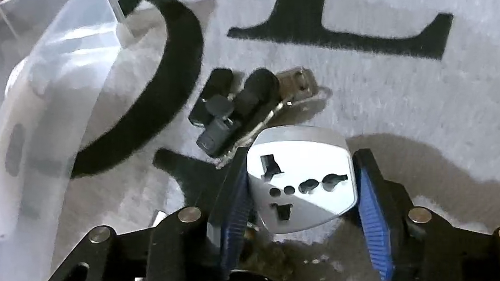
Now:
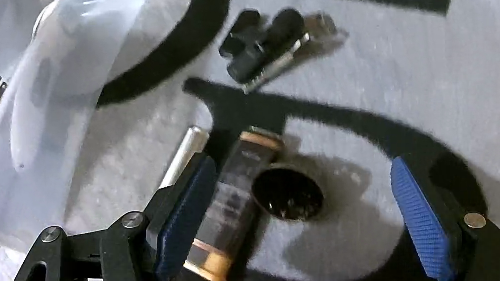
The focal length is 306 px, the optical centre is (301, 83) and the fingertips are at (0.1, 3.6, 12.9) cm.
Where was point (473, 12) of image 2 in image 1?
[472, 51]
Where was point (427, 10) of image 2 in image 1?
[420, 54]
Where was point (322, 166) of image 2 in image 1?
[300, 254]
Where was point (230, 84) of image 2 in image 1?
[202, 158]
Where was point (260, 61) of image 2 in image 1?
[231, 134]
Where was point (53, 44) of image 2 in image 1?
[24, 108]
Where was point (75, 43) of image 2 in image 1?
[47, 104]
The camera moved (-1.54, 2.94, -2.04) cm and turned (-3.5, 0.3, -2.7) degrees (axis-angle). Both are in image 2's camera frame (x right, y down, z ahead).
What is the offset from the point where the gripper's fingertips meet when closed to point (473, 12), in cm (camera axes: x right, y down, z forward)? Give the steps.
Match in image 1: (472, 51)
Lens distortion: too large to triangulate
Depth by eye ≈ 22.0 cm
Right of the camera ≈ 14.2 cm
Down from the camera ≈ -5.9 cm
Offset = (right, down, depth) − fingertips = (14.2, -5.9, 22.0) − (0.1, 3.6, 12.9) = (14.1, -9.5, 9.1) cm
If I closed now, would that point be between the fingertips? no
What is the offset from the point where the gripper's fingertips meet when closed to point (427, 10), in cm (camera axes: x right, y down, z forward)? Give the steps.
Match in image 1: (420, 54)
Lens distortion: too large to triangulate
Depth by eye ≈ 22.3 cm
Right of the camera ≈ 9.9 cm
Down from the camera ≈ -5.8 cm
Offset = (right, down, depth) − fingertips = (9.9, -5.8, 22.3) − (0.1, 3.6, 12.9) = (9.8, -9.4, 9.4) cm
If I closed now, would that point be between the fingertips? no
